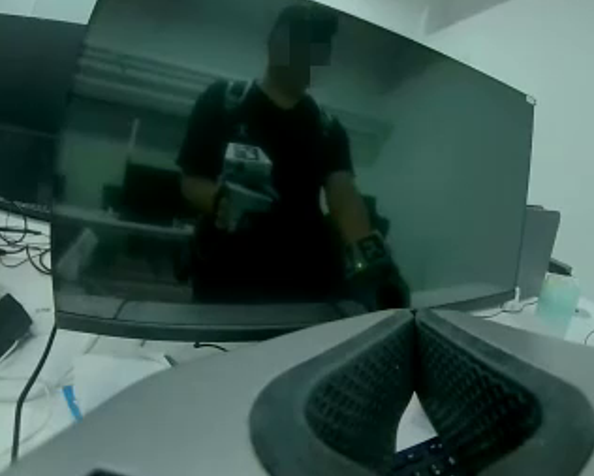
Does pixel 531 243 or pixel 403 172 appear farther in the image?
pixel 531 243

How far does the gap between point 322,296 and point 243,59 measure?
0.258m

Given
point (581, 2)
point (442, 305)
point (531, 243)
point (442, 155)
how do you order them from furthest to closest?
1. point (581, 2)
2. point (531, 243)
3. point (442, 305)
4. point (442, 155)

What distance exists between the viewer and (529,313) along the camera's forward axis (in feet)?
1.751

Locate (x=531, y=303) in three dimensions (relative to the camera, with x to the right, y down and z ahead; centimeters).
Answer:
(57.2, 20.7, 57.4)

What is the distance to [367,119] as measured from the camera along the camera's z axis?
293mm

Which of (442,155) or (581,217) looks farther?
(581,217)

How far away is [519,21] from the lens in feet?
4.256

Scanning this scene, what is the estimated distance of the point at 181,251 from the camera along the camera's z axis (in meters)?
0.287

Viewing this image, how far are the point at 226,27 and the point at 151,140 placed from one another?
0.127 m

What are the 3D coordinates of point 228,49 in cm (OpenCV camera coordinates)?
(-7.9, -17.4, 25.2)

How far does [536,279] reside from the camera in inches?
22.56

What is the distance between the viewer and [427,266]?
1.152ft

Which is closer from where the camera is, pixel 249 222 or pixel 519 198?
pixel 249 222

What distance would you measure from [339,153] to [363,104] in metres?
0.064

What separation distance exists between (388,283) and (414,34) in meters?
3.417

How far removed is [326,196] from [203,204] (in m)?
0.120

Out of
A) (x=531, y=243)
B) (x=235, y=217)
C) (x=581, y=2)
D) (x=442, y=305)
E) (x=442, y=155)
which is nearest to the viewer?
(x=235, y=217)

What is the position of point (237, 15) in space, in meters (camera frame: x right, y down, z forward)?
(-0.077, -0.211, 0.245)

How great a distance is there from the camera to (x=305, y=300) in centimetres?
32.2

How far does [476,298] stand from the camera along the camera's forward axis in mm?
383

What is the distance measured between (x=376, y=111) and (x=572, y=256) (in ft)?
5.270

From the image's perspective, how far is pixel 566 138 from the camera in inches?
41.81
